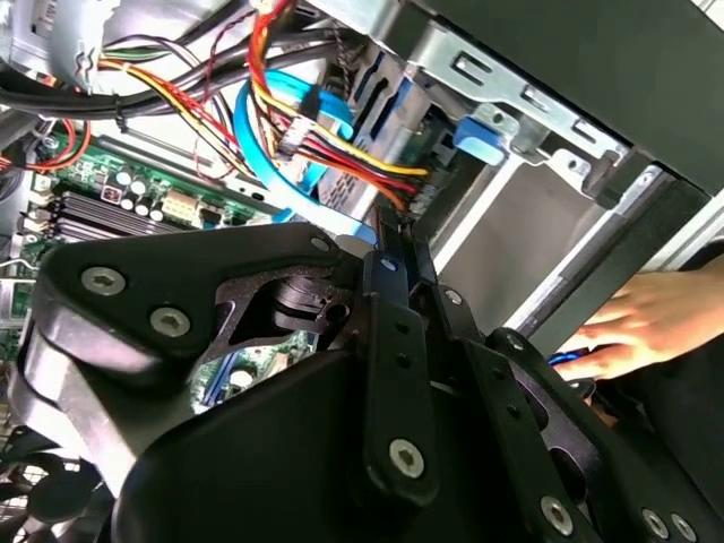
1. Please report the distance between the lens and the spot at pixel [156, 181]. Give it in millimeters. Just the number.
288
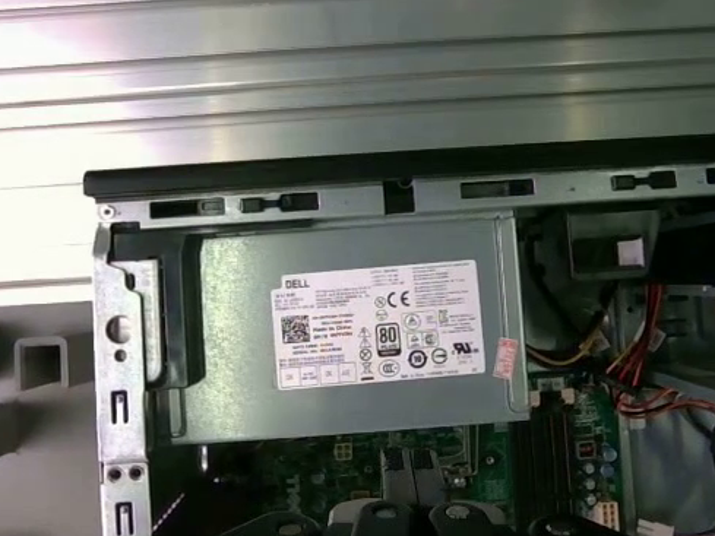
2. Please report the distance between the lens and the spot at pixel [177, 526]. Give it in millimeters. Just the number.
241
